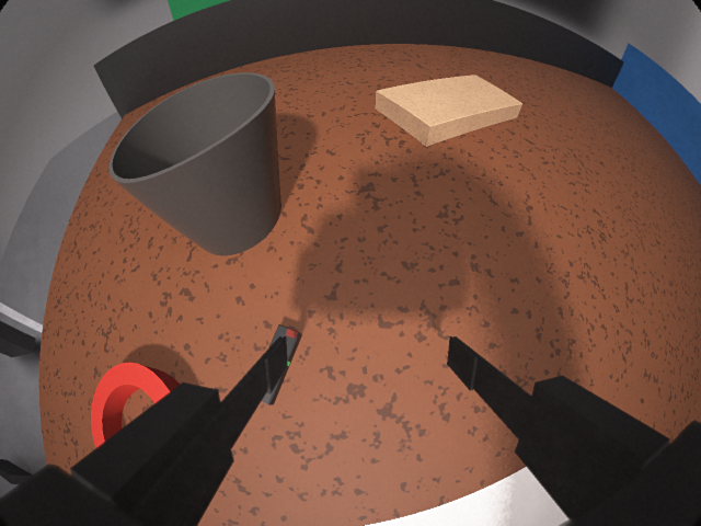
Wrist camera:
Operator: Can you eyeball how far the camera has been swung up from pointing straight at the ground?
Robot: about 28 degrees
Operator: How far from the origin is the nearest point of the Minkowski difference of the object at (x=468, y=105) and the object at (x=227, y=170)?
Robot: about 6.5 inches
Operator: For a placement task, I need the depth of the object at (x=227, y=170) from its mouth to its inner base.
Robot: about 4.4 inches
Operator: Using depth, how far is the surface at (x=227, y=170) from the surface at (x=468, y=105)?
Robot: about 12.1 inches
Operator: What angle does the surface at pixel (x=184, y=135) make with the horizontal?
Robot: about 81 degrees
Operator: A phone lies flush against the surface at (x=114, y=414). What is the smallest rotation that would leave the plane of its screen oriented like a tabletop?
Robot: about 90 degrees
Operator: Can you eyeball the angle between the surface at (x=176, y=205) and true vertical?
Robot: about 9 degrees
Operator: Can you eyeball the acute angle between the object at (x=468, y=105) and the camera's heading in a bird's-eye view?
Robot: about 61 degrees
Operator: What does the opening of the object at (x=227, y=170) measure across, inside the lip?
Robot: about 4.8 inches
